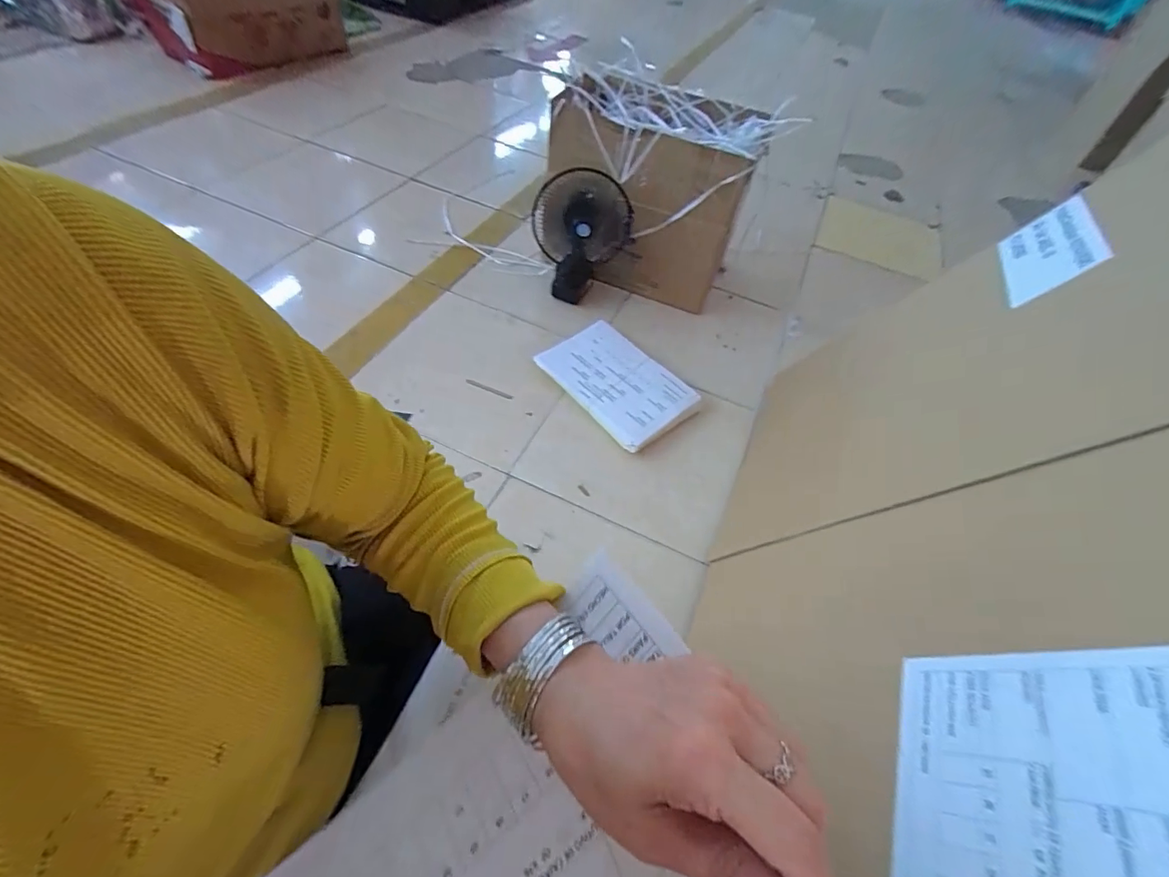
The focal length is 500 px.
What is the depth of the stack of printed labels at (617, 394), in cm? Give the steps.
Opposite edges: (571, 336), (669, 430)
Real size: about 29.0 cm
Size in the image = sqrt((669 - 571)^2 + (430 - 336)^2) = 136 px
Depth = focal length * real size / size in the image = 500 * 29.0 / 136 = 106.6 cm
